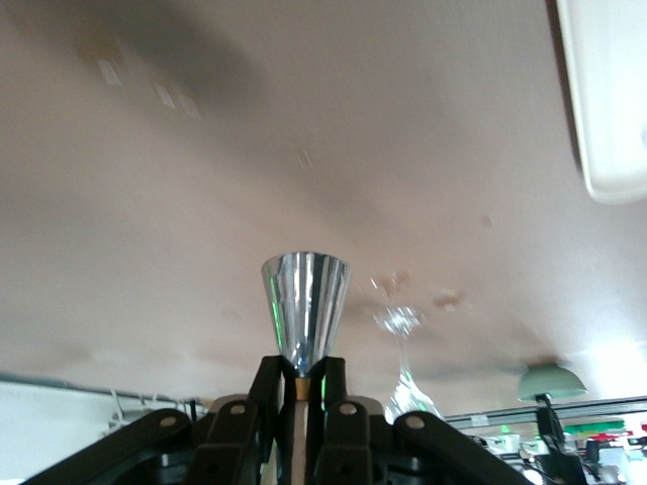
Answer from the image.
Can you tell how far the shiny metal cone-shaped measuring cup at (304, 302) is from the camera in m?
0.154 m.
Point (213, 328): more than 0.9 m from the lens or not? (yes/no)
No.
Depth reading at point (558, 240) in m?
0.355 m.
What's the z-distance of point (118, 249) from the camera in m?
0.330 m.
